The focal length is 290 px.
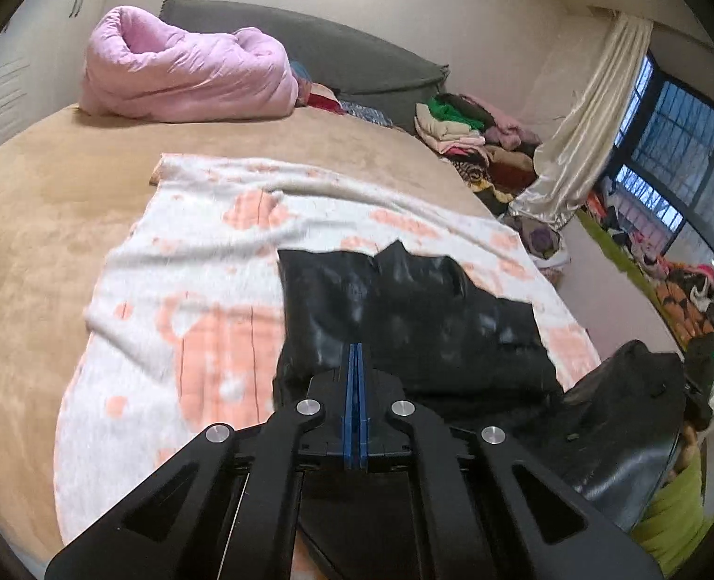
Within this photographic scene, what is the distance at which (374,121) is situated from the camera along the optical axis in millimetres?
1602

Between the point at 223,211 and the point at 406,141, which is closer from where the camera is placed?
the point at 223,211

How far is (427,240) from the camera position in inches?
23.47

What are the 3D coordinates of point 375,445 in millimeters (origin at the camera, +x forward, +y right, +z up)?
(67, 5, -40)

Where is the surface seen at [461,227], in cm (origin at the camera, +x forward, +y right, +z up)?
(73.3, 28.3, 16.9)

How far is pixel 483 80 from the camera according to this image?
1732 mm

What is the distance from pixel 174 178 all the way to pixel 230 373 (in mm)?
355

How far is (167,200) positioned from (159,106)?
0.530 metres

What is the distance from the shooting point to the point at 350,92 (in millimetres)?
1588

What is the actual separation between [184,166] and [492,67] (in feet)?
8.204

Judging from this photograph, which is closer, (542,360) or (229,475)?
(229,475)

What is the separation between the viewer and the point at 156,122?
593 millimetres

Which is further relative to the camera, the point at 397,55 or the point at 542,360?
the point at 397,55

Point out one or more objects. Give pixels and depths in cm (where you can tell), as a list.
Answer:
- rolled pink duvet [181, 73]: 51.7 cm
- tan bed [50, 195]
- black leather jacket [401, 312]: 34.3 cm
- curtain [574, 139]: 136.0 cm

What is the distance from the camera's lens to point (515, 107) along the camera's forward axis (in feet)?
6.293

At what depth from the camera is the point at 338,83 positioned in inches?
60.36

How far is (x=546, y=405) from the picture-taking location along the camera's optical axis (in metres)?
0.349

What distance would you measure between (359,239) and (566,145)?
2.001 metres
